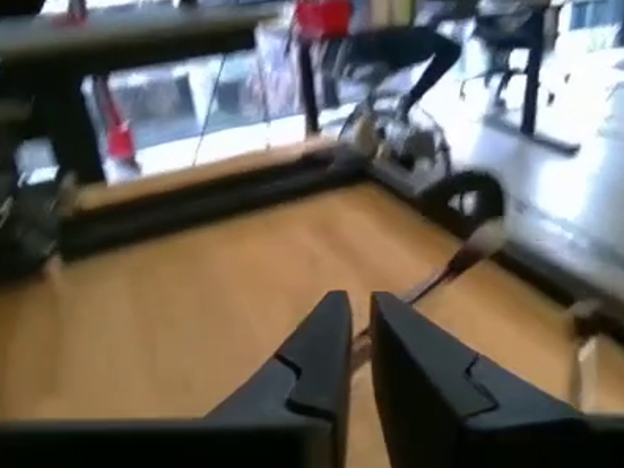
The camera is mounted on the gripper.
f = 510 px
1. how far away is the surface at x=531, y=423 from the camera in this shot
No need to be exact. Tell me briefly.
The camera is 6 cm from the surface at x=531, y=423.
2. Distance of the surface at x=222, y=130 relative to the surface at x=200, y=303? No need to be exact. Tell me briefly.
Around 326 cm.
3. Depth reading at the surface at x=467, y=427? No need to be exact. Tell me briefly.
Its depth is about 6 cm.
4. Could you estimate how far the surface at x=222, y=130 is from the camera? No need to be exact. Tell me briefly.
That's 351 cm.
